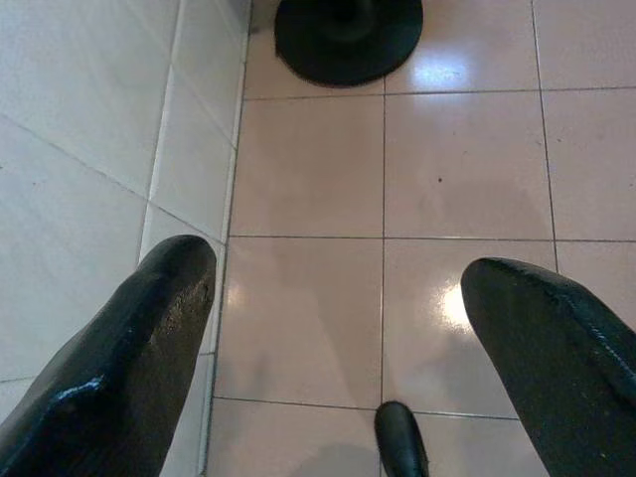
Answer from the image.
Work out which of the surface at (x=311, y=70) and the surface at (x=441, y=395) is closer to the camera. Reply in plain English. Of the surface at (x=311, y=70) and the surface at (x=441, y=395), the lower depth value goes to the surface at (x=441, y=395).
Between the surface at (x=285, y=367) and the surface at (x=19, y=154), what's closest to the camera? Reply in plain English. The nearer to the camera, of the surface at (x=285, y=367) and the surface at (x=19, y=154), is the surface at (x=19, y=154).
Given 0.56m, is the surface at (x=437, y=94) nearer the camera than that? no
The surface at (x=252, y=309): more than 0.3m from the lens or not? yes
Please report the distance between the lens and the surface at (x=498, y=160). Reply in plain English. The range from the camera to the surface at (x=498, y=160) is 0.721m.
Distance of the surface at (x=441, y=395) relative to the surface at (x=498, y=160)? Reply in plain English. Straight-line distance, the surface at (x=498, y=160) to the surface at (x=441, y=395): 0.417m.
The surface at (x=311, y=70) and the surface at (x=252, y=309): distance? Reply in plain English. The vector from the surface at (x=311, y=70) to the surface at (x=252, y=309) has a length of 0.482m.
